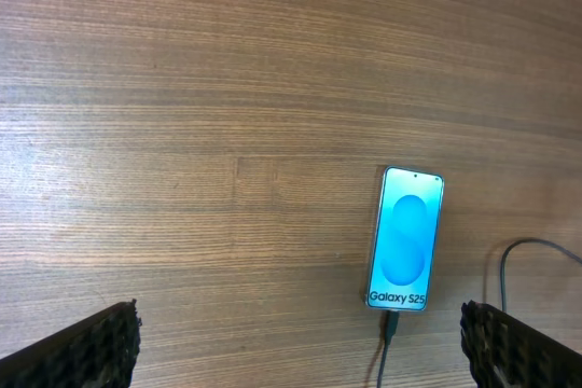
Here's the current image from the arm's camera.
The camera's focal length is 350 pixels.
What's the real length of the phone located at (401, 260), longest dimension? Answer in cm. 14.5
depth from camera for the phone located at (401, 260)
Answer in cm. 36.4
